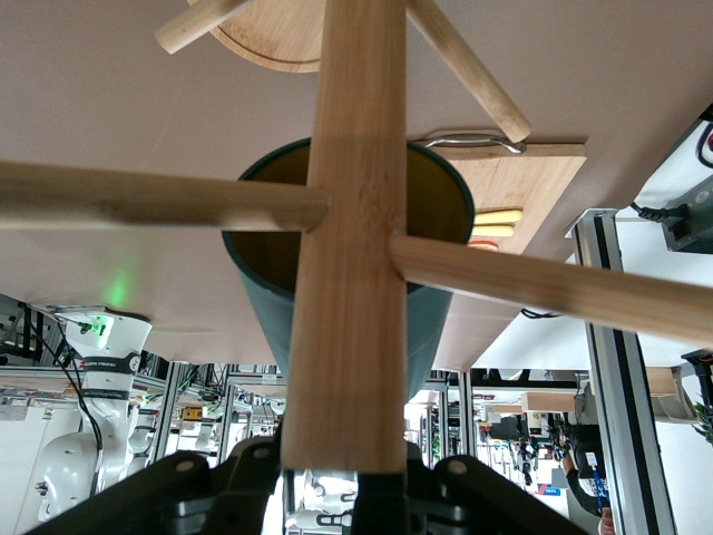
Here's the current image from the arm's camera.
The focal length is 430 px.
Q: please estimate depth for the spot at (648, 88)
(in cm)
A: The spot at (648, 88) sits about 36.3 cm away.
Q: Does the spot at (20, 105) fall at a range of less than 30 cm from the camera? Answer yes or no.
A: no
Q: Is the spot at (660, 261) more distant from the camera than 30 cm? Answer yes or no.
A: yes
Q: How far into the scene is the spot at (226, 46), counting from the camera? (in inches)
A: I'd say 12.8 in.
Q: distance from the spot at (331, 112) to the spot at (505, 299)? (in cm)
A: Roughly 5.9 cm.
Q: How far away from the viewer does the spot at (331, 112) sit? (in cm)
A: It's 10.3 cm away.
